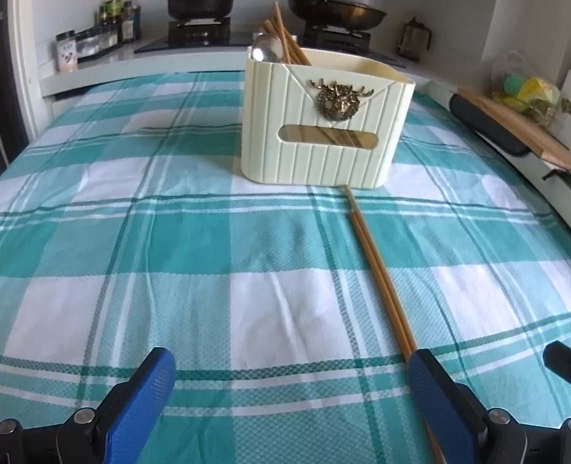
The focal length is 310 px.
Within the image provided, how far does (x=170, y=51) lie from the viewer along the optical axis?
2.097 feet

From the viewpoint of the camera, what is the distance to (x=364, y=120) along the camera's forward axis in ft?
0.88

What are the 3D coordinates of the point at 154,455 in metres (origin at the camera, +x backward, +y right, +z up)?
(-0.119, -0.069, -0.113)

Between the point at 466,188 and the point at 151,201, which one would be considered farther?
the point at 466,188

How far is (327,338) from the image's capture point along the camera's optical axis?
0.18 m

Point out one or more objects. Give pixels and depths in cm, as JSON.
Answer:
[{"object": "spoon", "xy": [267, 48], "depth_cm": 30.0}, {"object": "checked cloth", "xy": [192, 245], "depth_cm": 23.6}, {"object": "cream utensil holder", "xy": [322, 120], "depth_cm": 26.6}]

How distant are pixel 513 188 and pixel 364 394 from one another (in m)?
0.44

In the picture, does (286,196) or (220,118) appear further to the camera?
(220,118)

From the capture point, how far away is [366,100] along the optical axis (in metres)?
0.26

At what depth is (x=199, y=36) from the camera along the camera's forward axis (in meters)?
0.76

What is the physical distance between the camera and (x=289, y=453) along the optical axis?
0.13 m

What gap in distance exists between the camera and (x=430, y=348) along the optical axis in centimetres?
18.6

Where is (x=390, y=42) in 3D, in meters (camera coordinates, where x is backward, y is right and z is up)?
(-1.093, 0.440, 0.829)

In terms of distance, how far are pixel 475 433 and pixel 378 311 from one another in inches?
6.00

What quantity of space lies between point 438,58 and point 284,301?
1.17 metres

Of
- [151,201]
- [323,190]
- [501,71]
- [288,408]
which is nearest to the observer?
[288,408]

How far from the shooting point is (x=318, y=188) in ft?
1.03

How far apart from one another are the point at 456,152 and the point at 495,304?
32.2 centimetres
